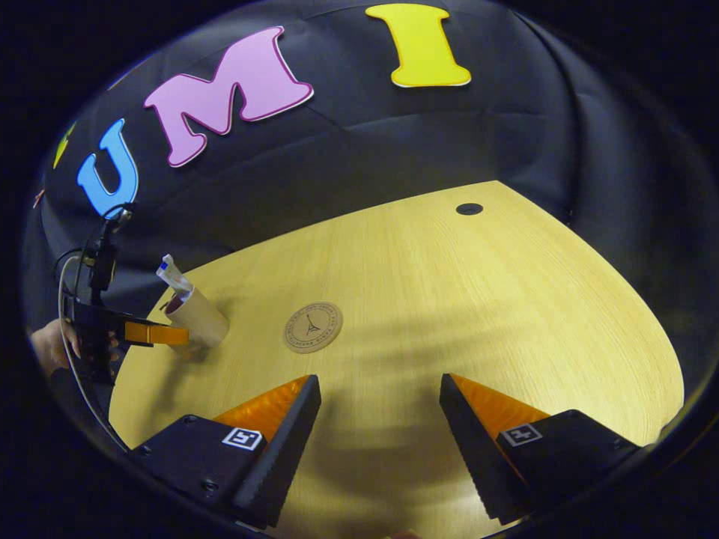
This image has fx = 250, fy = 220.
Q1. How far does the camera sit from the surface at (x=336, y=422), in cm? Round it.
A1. 20

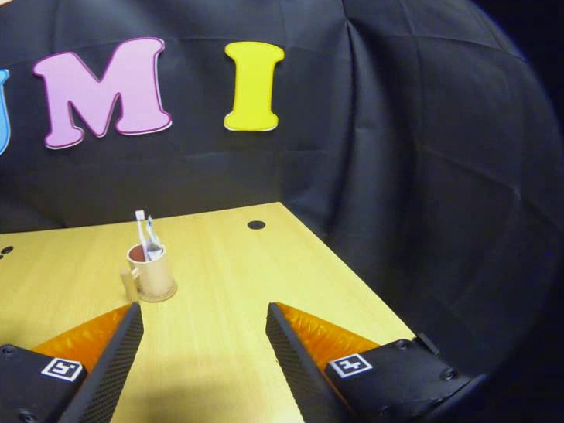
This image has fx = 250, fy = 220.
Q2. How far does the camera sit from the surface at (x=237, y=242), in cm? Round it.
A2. 66

